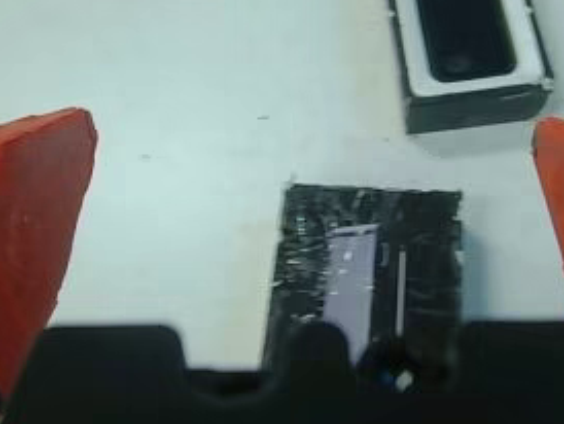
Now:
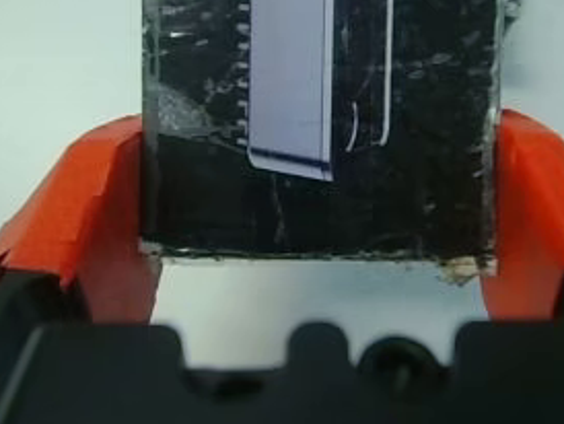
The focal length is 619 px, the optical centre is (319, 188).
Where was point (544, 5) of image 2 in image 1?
out of view
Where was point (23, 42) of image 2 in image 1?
[151, 223]
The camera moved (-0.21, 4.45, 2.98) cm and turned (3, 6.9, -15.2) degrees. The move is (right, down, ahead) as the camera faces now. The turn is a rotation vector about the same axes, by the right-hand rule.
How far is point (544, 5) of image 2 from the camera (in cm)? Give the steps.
In image 1: out of view, so can't triangulate
Estimated depth ≈ 21.4 cm
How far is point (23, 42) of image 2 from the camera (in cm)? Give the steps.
In image 1: (151, 223)
Lens distortion: small
Corrected for the turn = (151, 223) rotated by (-3, -6.9, 15.2) degrees = (60, 200)
Disparity in y = 200 - 42 = 158 px
Pixels from centre = 200 - 188 = 12 px
Depth = (focal length × move down - pixels from centre × move ahead) / disparity = (619 × 4.45 - 12 × 2.98) / 158 = (2754.55 - 35.76) / 158 = 2718.79 / 158 = 17.2 cm
